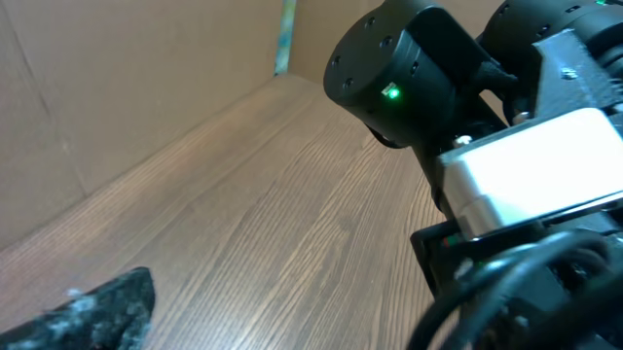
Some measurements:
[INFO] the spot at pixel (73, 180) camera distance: 53cm
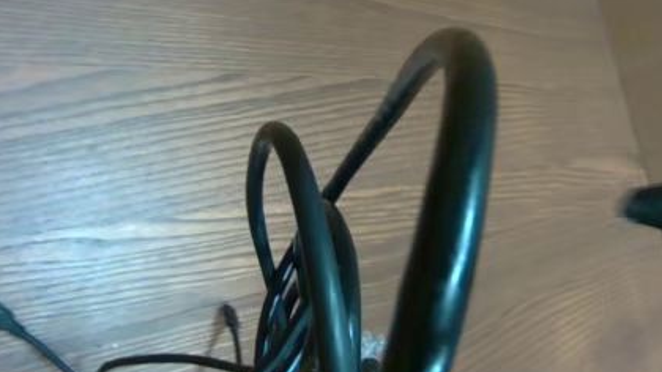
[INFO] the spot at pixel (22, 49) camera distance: 37cm
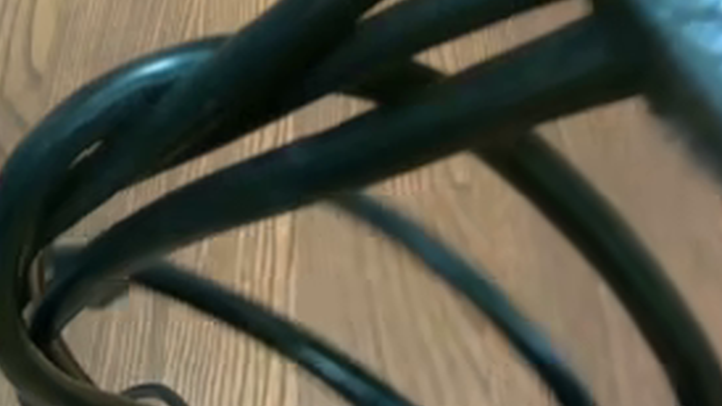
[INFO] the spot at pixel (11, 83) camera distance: 47cm
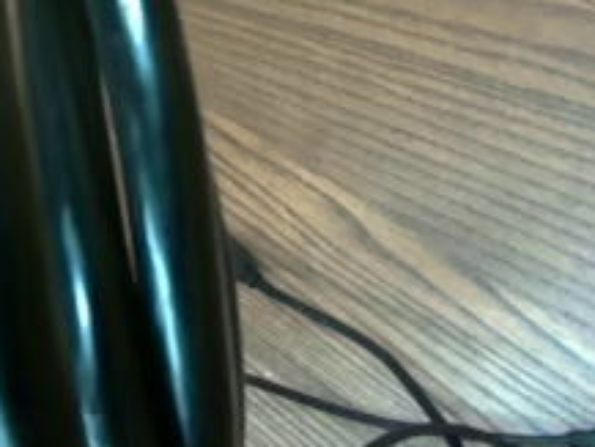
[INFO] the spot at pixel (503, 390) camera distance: 36cm
